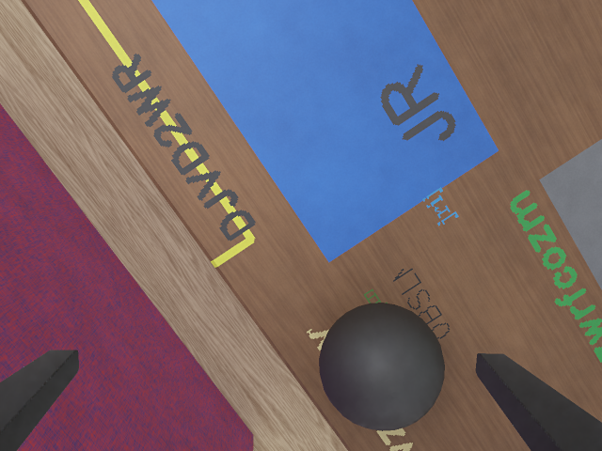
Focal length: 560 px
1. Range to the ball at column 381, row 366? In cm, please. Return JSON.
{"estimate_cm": 23.1}
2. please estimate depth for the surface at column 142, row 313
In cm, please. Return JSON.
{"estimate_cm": 91.0}
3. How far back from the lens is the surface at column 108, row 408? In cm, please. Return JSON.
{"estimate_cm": 65.3}
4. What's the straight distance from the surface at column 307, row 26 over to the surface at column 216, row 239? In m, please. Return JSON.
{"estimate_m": 0.107}
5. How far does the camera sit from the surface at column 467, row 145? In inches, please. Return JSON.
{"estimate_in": 10.7}
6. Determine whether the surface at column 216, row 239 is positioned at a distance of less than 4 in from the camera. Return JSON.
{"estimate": false}
